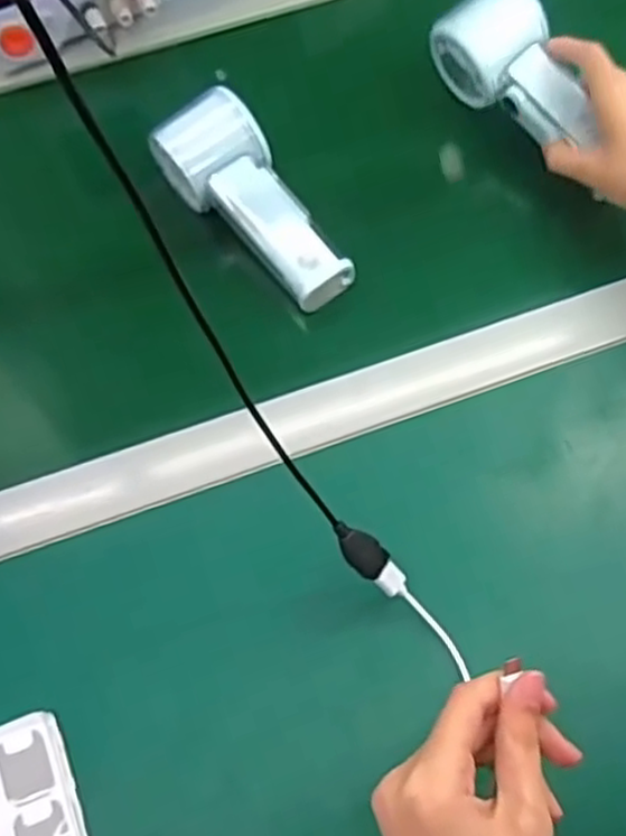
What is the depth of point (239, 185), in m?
0.481
